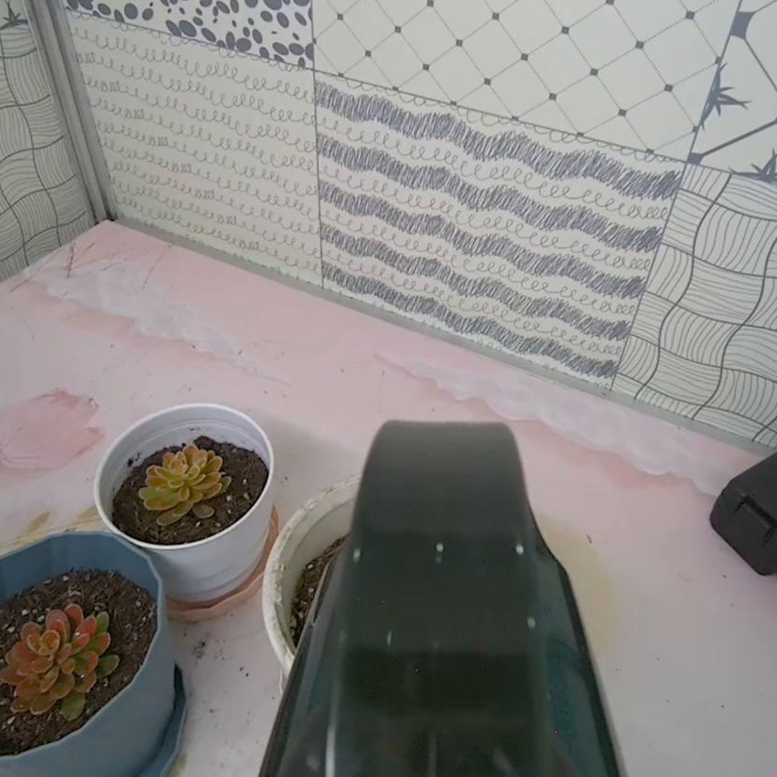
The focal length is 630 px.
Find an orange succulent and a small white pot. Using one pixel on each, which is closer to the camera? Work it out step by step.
Orange succulent: pixel (60, 658), depth: about 38.7 cm
Small white pot: pixel (211, 564), depth: about 46.3 cm
Comparison: 38.7 < 46.3
Answer: orange succulent
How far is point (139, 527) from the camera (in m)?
0.480
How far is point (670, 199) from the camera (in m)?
0.626
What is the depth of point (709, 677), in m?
0.519
